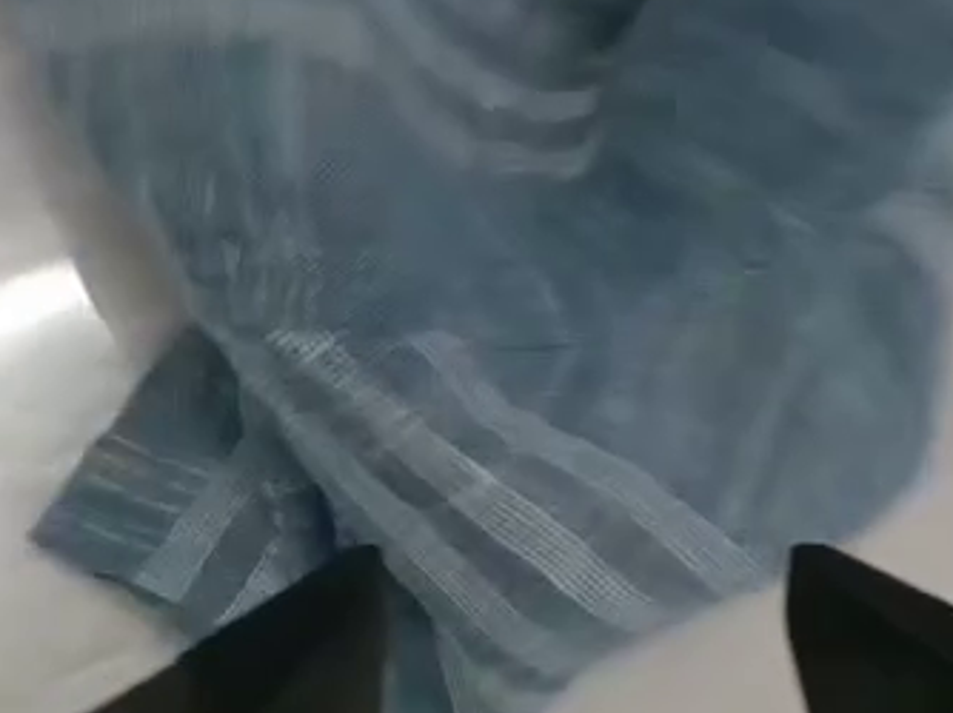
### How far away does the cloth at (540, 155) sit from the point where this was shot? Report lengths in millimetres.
233

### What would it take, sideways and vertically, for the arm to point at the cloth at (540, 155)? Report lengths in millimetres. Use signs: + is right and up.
[-1, 41]

